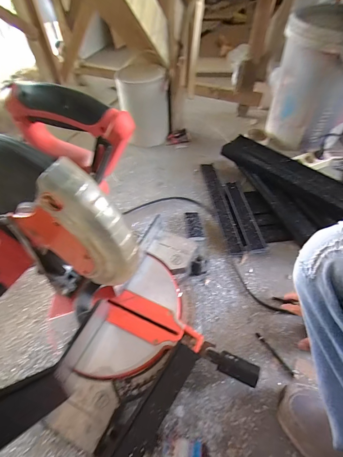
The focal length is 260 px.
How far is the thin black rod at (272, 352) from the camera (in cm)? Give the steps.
Edges: (256, 332), (293, 376)
Actual size ≈ 12.2 cm
Size in pixels = √((293 - 256)² + (376 - 332)²) = 57 px
Distance = focal length · actual size / size in pixels = 260 · 12.2 / 57 = 55.6 cm
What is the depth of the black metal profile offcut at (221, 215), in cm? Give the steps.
Edges: (206, 164), (238, 256)
Actual size ≈ 30.8 cm
Size in pixels = √((238 - 206)² + (256 - 164)²) = 97 px
Distance = focal length · actual size / size in pixels = 260 · 30.8 / 97 = 82.6 cm
